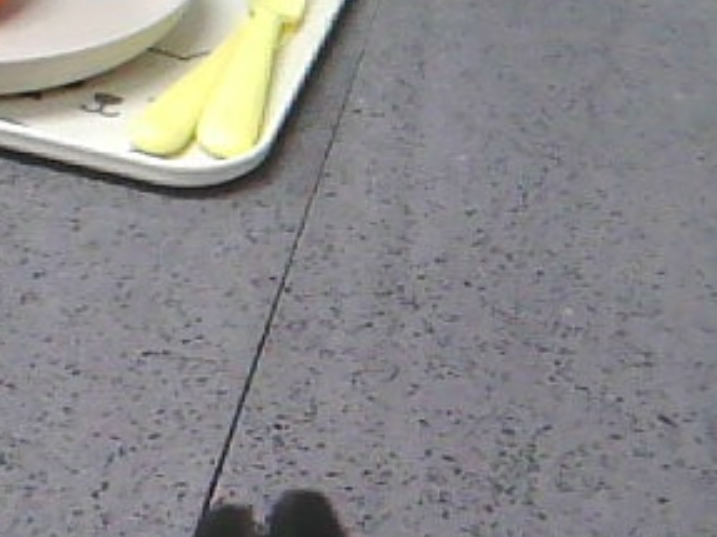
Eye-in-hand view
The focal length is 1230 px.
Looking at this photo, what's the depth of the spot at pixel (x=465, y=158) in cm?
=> ~48.2 cm
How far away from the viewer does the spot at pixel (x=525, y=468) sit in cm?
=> ~34.7 cm
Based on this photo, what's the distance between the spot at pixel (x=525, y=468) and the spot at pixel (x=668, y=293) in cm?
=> ~10.8 cm
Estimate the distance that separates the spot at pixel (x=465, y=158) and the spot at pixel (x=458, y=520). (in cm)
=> ~19.0 cm
